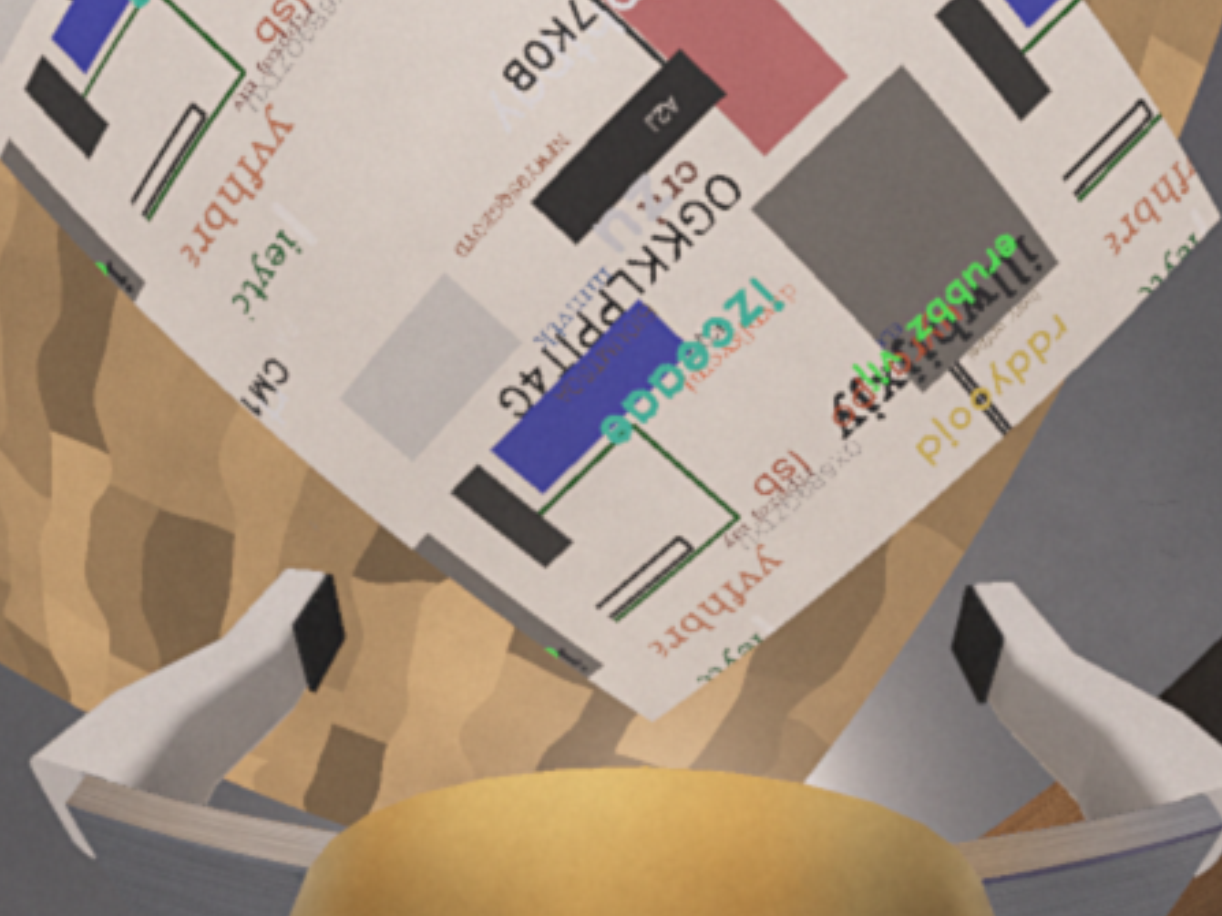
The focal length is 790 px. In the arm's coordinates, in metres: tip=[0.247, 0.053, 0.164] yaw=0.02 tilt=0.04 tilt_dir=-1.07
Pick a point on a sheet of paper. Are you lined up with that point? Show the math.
Sheet of paper: pixel (569, 146)
Spot straight below the gripper: (645, 443)
Offset right in the picture ≈ -0.017 m
Offset up in the picture ≈ 0.067 m
Picture right, in the arm's axes = (cos(yaw), sin(yaw)) = (cos(0.02), sin(0.02)) = (1.000, 0.020)
Picture up, in the arm's axes = (-sin(yaw), cos(yaw)) = (-0.020, 1.000)
Move = offset right · picture right + offset up · picture up = -0.017 · (1.000, 0.020) + 0.067 · (-0.020, 1.000) = (-0.018, 0.067) m
Target = tip + move = (0.247, 0.053) + (-0.018, 0.067) = (0.229, 0.120) m
Length of the move = √((-0.018)² + 0.067²) = 0.069 m
Lined up (within 0.02 m)? 0.069 ≥ 0.02, so no
